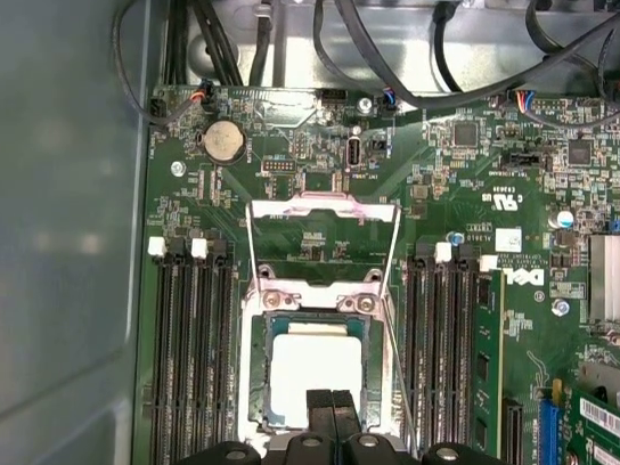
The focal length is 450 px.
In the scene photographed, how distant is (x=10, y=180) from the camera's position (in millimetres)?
131

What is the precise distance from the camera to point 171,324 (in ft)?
0.74

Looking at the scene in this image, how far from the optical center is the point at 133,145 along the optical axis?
0.22m

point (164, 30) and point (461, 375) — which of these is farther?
point (164, 30)

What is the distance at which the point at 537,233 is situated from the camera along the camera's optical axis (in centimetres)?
22.8

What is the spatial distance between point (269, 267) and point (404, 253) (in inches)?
2.66

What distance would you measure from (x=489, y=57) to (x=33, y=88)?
21.9 centimetres

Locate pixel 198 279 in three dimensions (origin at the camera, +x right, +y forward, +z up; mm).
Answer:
(-55, 224, -23)

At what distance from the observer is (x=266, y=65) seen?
0.25m

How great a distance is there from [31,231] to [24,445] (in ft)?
0.23

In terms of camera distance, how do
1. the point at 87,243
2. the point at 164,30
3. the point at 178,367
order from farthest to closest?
the point at 164,30 > the point at 178,367 > the point at 87,243

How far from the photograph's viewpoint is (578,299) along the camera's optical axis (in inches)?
8.93

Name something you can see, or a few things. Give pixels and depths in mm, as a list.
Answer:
- green memory stick [489, 342]: 204 mm
- motherboard socket [262, 381]: 226 mm
- cpu [317, 374]: 218 mm

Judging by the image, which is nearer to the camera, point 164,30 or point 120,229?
point 120,229

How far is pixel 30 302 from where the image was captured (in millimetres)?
144

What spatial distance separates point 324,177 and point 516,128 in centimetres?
10.2

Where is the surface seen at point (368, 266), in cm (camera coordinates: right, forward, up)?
(2.9, 22.8, -1.7)

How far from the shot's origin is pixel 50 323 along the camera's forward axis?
0.512ft
